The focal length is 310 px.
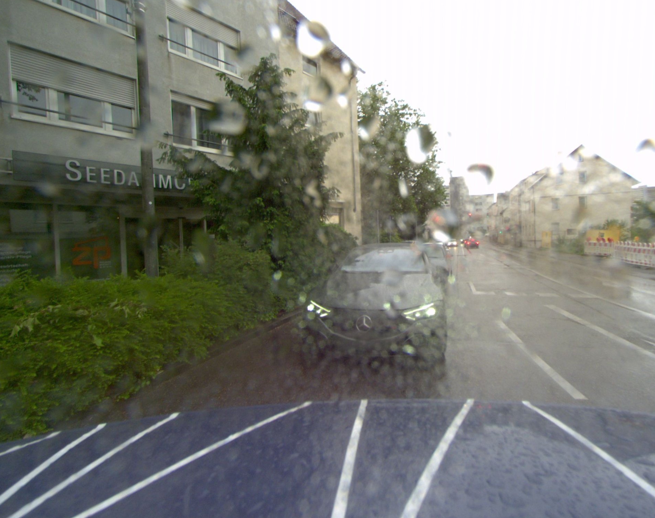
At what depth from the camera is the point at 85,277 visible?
10.4 meters

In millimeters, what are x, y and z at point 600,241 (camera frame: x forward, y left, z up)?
(19869, -19285, 1222)

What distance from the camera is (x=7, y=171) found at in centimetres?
715

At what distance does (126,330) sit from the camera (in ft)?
11.9

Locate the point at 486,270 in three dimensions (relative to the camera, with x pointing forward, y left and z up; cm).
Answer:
(1534, -830, -60)

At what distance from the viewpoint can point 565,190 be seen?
32.6 meters

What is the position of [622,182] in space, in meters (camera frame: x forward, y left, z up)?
(30.37, -32.55, 8.42)

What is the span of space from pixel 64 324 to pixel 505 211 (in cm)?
6813

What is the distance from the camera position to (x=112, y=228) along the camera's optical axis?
10951 millimetres

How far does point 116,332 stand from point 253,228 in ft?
11.5

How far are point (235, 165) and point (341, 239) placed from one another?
4173mm

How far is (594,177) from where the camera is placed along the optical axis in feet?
103

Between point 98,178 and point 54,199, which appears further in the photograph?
point 54,199

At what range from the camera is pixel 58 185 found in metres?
7.65

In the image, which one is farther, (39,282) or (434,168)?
(434,168)

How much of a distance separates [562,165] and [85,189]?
42.0m

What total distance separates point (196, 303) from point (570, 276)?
41346 millimetres

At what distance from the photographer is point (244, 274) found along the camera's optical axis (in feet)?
18.9

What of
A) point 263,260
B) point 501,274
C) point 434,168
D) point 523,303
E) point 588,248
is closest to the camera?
point 263,260

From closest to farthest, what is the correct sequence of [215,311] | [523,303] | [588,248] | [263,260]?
[215,311] → [263,260] → [523,303] → [588,248]

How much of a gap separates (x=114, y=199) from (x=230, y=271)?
4.96 metres

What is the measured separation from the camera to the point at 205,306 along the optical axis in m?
4.75

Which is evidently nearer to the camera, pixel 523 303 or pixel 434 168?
pixel 523 303
